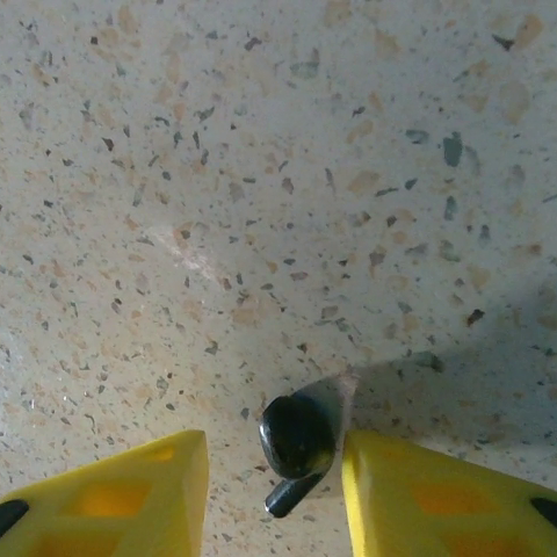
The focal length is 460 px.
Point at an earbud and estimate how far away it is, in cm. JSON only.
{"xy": [297, 441], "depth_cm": 9.2}
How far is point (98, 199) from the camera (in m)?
0.095
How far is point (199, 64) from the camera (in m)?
0.079
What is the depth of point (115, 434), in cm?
11.8
